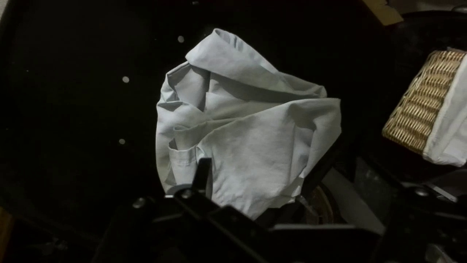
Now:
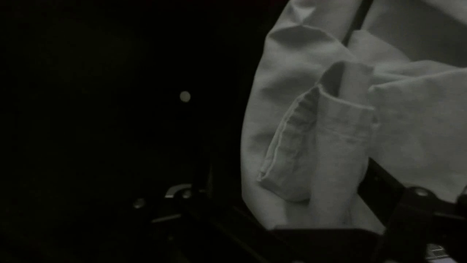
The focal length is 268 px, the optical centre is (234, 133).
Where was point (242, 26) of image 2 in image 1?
[140, 105]
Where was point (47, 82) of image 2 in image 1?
[52, 149]
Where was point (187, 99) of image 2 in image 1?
[122, 143]
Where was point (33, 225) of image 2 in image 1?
[60, 215]
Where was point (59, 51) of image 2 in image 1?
[54, 135]
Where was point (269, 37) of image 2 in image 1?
[157, 106]
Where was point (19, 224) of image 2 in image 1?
[54, 215]
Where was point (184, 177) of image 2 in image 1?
[133, 181]
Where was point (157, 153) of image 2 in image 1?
[114, 172]
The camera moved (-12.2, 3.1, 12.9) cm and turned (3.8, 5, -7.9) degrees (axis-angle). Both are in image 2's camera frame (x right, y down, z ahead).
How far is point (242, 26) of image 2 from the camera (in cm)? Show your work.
In image 1: (140, 105)
Lens distortion: small
With the camera's turn undone = (140, 105) rotated by (-3.8, -5, 7.9) degrees = (117, 108)
Disparity in x = 117 - 242 = -125 px
Pixels from centre = 117 - 234 = -117 px
Depth = (focal length × move right - pixels from centre × move ahead) / disparity = (268 × (-12.2) - (-117) × 12.9) / (-125) = (-3269.6 - (-1509.3)) / (-125) = -1760.3 / (-125) = 14.1 cm
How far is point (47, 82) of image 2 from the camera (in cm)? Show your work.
In image 1: (52, 149)
Lens distortion: small
With the camera's turn undone = (52, 149) rotated by (-3.8, -5, 7.9) degrees = (13, 140)
Disparity in y = 140 - 82 = 58 px
Pixels from centre = 140 - 133 = 7 px
Depth = (focal length × move down - pixels from centre × move ahead) / disparity = (268 × 3.1 - 7 × 12.9) / 58 = (830.8 - 90.3) / 58 = 740.5 / 58 = 12.8 cm
